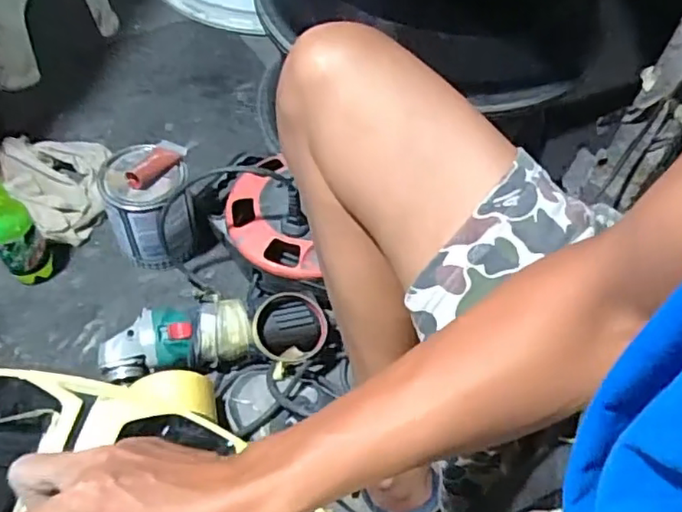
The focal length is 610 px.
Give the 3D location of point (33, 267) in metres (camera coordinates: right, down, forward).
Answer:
(-0.382, 0.014, 0.753)

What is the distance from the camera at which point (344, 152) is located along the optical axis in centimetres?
44.2

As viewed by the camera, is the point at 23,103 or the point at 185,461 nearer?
the point at 185,461

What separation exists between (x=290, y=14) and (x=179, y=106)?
0.325 metres

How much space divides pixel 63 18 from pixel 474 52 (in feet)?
2.268

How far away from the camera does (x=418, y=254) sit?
0.458 m

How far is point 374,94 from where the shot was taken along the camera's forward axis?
43.9 centimetres

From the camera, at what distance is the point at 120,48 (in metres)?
1.064

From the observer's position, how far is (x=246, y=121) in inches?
39.24

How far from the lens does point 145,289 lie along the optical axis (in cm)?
80.0

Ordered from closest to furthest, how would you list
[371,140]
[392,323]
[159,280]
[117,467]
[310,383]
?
[117,467] → [371,140] → [392,323] → [310,383] → [159,280]

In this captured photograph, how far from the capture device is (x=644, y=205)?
29.8cm

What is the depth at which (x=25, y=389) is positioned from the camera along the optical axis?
458 millimetres

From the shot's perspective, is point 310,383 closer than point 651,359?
No

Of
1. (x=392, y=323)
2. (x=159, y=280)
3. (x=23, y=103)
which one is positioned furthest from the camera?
(x=23, y=103)

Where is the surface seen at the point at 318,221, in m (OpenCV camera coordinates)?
(-0.018, -0.028, 0.501)

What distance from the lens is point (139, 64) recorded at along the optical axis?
41.54 inches

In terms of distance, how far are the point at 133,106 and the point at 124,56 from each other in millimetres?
129

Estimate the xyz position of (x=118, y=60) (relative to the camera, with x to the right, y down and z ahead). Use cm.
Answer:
(-38.7, -34.0, 105.4)

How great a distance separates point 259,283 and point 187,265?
4.39 inches

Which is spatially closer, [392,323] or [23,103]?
[392,323]

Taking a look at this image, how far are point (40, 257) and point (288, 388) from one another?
0.356 metres

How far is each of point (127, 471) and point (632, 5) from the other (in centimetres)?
72.2
